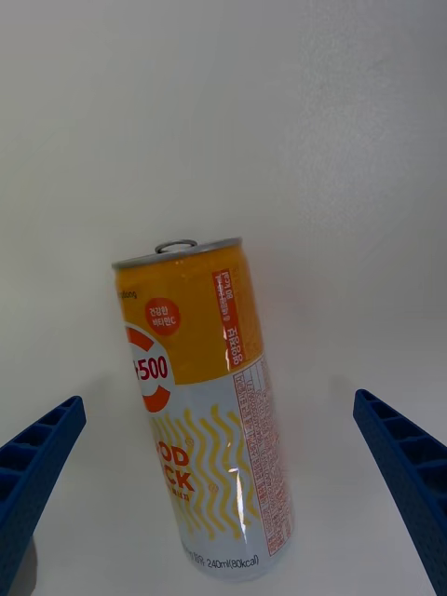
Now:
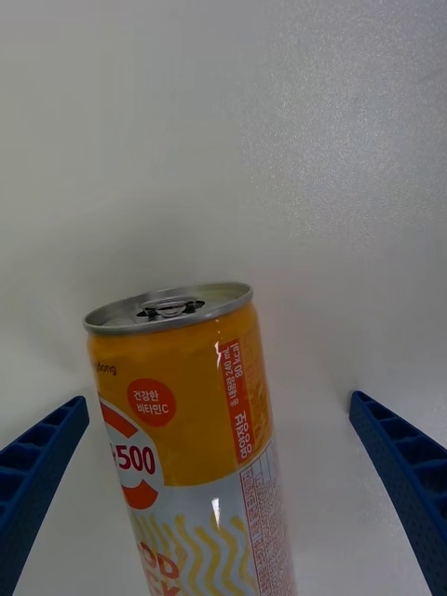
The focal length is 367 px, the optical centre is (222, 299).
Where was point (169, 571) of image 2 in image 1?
[181, 459]
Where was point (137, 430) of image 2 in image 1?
[153, 343]
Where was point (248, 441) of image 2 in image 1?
[239, 352]
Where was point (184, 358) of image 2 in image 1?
[186, 280]
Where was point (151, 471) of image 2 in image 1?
[164, 375]
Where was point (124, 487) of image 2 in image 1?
[144, 396]
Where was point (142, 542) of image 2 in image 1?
[160, 441]
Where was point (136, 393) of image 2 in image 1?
[151, 310]
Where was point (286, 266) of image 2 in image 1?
[273, 225]
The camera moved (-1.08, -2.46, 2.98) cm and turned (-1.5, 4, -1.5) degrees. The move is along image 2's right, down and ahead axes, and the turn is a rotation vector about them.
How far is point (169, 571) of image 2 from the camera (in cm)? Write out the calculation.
Same point in image 1: (181, 459)
Lens distortion: small
With the camera's turn undone = (181, 459) rotated by (1.5, -4, 1.5) degrees = (151, 448)
Shift in y = 448 − 571 = -123 px
Pixels from centre = 448 − 299 = 149 px
Depth = (focal length × move down − pixels from centre × move ahead) ÷ shift = (367 × (-2.46) − 149 × 2.98) ÷ (-123) = (-902.82 − 444.02) ÷ (-123) = -1346.84 ÷ (-123) = 10.9 cm
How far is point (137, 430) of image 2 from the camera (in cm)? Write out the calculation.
Same point in image 1: (153, 343)
Lens distortion: small
With the camera's turn undone = (153, 343) rotated by (1.5, -4, 1.5) degrees = (125, 332)
Shift in y = 332 − 430 = -98 px
Pixels from centre = 332 − 299 = 33 px
Depth = (focal length × move down − pixels from centre × move ahead) ÷ shift = (367 × (-2.46) − 33 × 2.98) ÷ (-98) = (-902.82 − 98.34) ÷ (-98) = -1001.16 ÷ (-98) = 10.2 cm
